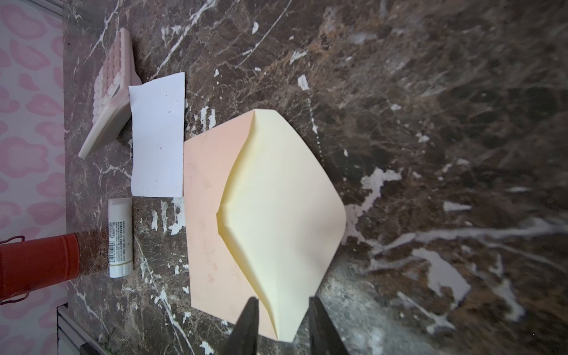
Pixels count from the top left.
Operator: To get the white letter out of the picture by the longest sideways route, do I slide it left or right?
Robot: Right
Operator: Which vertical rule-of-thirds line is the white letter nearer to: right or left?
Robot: Left
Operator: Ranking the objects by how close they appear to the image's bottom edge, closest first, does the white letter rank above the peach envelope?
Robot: No
